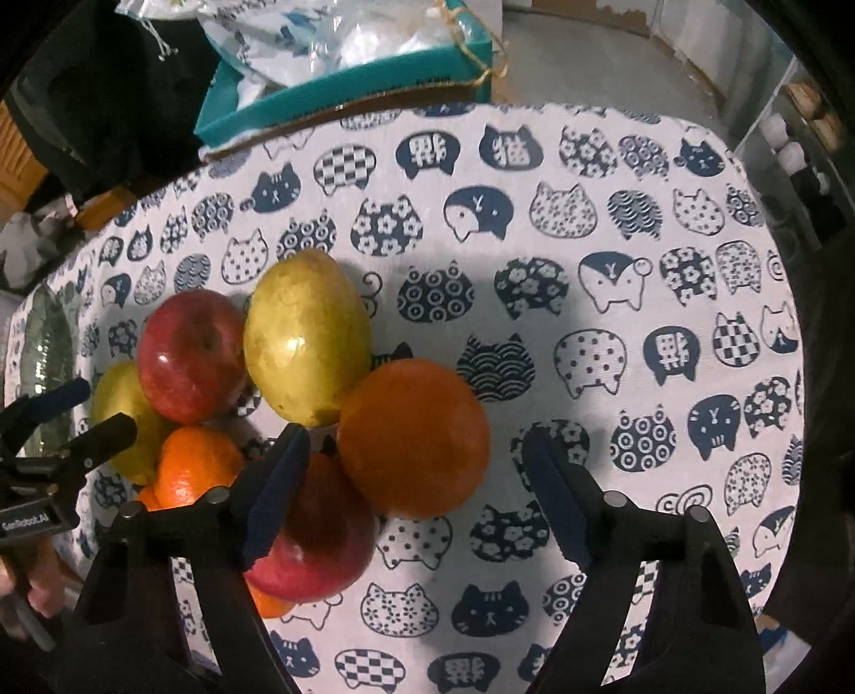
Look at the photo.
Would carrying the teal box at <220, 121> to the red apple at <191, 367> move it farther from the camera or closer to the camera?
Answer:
closer
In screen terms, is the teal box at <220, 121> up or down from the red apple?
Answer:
up
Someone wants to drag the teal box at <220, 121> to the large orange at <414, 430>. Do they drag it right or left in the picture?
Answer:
right
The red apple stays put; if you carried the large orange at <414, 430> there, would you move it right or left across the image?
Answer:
left
